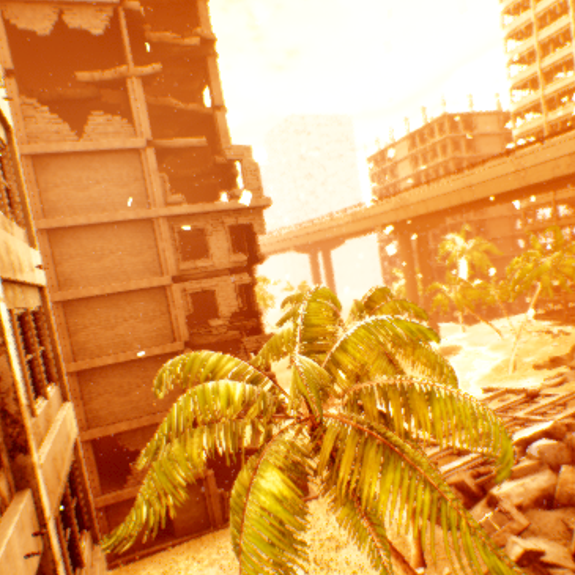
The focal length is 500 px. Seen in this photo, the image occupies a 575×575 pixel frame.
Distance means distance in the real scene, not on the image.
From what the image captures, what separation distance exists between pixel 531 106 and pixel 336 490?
64.0 metres

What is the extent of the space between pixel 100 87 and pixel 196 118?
6.82 metres

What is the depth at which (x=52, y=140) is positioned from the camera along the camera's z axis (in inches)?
895

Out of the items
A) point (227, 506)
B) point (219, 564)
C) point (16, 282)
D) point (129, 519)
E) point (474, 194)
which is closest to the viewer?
point (16, 282)

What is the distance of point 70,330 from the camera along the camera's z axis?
22.7 meters

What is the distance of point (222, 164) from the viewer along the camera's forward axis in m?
29.1

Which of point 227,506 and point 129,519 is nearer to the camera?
point 129,519

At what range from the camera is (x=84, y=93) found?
24.3 meters

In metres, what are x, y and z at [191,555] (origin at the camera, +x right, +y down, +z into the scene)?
(-4.28, 12.14, 22.24)

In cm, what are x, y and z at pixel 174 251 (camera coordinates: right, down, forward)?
(-523, -160, 2419)

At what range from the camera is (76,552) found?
853 cm

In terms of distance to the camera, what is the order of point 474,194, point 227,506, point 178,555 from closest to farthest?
1. point 178,555
2. point 227,506
3. point 474,194

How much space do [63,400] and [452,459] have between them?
78.0 feet

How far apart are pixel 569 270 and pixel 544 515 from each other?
100ft

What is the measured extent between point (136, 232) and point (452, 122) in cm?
6767

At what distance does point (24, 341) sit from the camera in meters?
8.47

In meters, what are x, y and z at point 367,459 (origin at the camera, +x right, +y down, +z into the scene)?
(1.47, 3.12, 8.83)

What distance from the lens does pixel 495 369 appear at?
53.3 meters

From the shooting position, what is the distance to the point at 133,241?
2367 centimetres

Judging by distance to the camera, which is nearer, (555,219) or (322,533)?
(322,533)

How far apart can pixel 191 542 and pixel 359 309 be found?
575 inches

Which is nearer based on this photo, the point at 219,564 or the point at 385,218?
the point at 219,564

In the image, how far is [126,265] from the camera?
23543mm
